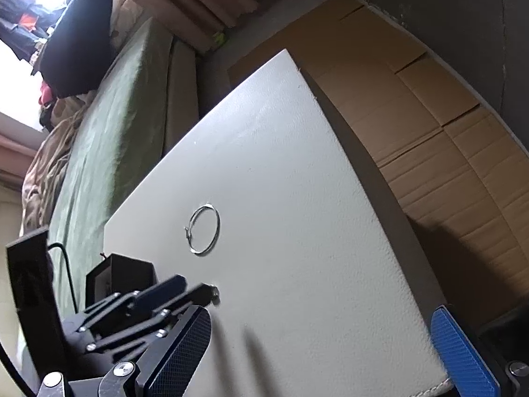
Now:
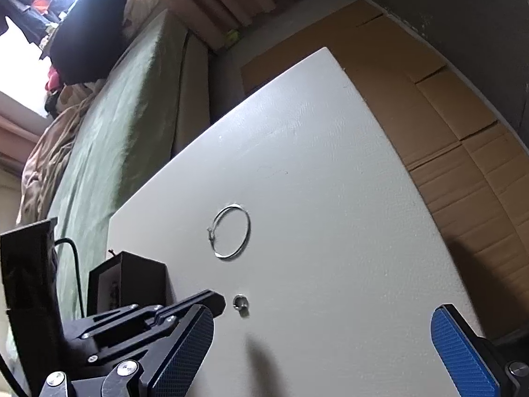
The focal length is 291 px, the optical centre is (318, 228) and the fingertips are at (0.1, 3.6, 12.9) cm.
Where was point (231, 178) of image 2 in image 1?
[203, 180]
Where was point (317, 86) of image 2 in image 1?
[277, 89]
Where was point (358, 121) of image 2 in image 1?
[312, 119]
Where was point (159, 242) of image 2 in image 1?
[146, 243]
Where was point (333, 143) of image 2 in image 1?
[289, 141]
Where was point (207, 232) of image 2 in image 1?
[185, 231]
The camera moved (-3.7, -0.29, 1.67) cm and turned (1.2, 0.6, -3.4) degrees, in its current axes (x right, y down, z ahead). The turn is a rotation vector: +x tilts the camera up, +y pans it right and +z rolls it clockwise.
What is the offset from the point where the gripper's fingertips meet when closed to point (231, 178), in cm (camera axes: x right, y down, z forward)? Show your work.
In image 1: (203, 180)
Lens distortion: too large to triangulate
Depth: about 27.9 cm
Right of the camera: about -8.7 cm
Down from the camera: about -5.1 cm
From the fingertips = (right, down, depth) - fingertips = (-8.7, -5.1, 27.9) - (0.1, 3.6, 12.9) = (-8.8, -8.7, 15.0) cm
Is that point where the fingertips would close? no
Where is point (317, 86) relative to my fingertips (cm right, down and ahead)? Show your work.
In image 1: (277, 89)
Lens distortion: too large to triangulate
Depth: about 26.1 cm
Right of the camera: about -0.1 cm
Down from the camera: about -13.9 cm
From the fingertips = (right, down, depth) - fingertips = (-0.1, -13.9, 26.1) - (0.1, 3.6, 12.9) = (-0.2, -17.5, 13.2) cm
Is that point where the fingertips would close? no
